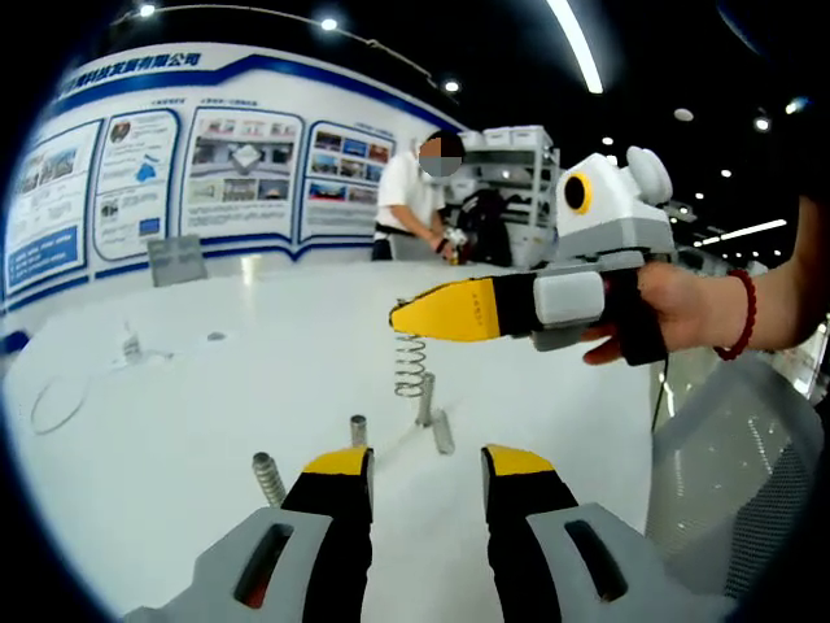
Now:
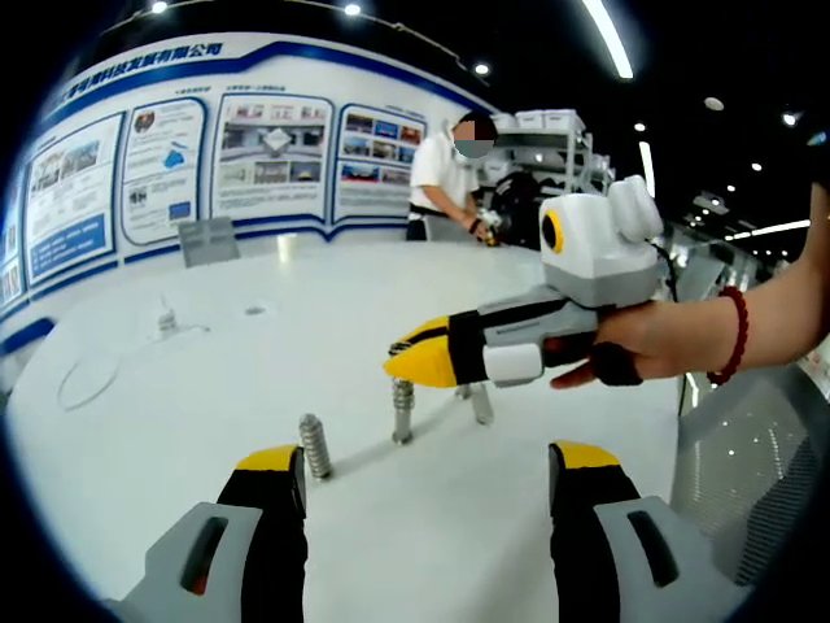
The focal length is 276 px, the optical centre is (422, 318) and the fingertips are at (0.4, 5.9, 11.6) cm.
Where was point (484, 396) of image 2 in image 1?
[445, 425]
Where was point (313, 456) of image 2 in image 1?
[271, 492]
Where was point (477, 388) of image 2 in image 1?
[438, 416]
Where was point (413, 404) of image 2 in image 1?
[365, 439]
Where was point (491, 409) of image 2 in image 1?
[451, 439]
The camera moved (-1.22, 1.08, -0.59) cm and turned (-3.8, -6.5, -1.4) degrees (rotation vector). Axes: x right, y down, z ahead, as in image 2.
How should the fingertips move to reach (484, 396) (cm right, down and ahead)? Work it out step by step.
In image 1: (445, 425)
Lens distortion: too large to triangulate
Depth ≈ 26.3 cm
Right of the camera ≈ 6.2 cm
Down from the camera ≈ 7.8 cm
Offset = (right, down, depth) - fingertips = (6.2, 7.8, 26.3) - (0.4, 5.9, 11.6) = (5.8, 1.9, 14.7) cm
Between the fingers? no
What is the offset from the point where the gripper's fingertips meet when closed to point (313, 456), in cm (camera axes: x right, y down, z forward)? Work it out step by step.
In image 1: (271, 492)
Lens distortion: too large to triangulate
Depth ≈ 15.5 cm
Right of the camera ≈ -7.2 cm
Down from the camera ≈ 9.0 cm
Offset = (right, down, depth) - fingertips = (-7.2, 9.0, 15.5) - (0.4, 5.9, 11.6) = (-7.6, 3.1, 3.9) cm
Between the fingers? no
